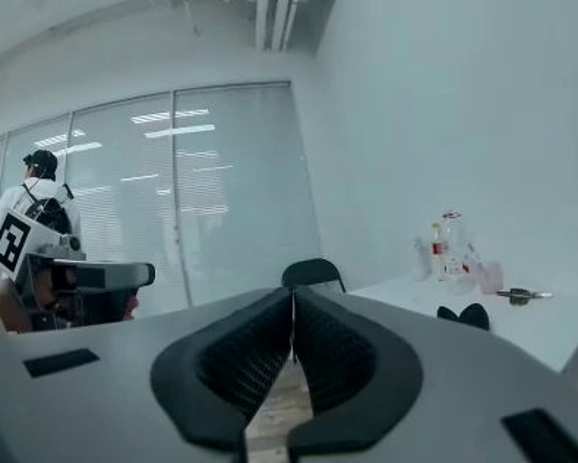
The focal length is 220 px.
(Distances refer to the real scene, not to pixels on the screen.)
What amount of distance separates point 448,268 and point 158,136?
2.17 meters

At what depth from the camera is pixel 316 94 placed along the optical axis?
1.80 meters

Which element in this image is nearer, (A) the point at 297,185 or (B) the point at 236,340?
(B) the point at 236,340

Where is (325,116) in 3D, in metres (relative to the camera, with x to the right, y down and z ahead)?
(0.335, -1.029, 1.798)

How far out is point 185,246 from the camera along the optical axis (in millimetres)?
1715

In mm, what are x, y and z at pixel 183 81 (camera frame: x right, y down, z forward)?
(-1015, -1352, 1643)

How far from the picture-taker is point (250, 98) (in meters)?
1.75

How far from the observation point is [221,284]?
176.1 cm

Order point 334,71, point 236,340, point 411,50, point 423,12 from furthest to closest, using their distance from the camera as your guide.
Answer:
point 334,71, point 411,50, point 423,12, point 236,340

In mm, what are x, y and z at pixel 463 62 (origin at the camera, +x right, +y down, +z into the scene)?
(616, -548, 494)

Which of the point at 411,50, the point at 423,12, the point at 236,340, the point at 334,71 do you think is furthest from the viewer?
the point at 334,71

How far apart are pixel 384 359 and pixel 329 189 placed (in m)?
1.81

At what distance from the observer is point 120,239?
1649mm

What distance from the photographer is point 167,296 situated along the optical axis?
1.71 metres

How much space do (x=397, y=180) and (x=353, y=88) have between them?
2.464 ft

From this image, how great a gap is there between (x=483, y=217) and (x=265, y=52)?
2261 mm

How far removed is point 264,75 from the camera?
173.8cm

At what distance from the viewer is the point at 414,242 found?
917mm

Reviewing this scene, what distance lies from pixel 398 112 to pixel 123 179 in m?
2.12

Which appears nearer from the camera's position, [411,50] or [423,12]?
[423,12]

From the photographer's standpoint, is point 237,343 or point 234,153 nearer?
point 237,343

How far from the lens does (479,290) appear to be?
2.156 ft

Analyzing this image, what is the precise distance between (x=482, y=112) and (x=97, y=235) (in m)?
2.60
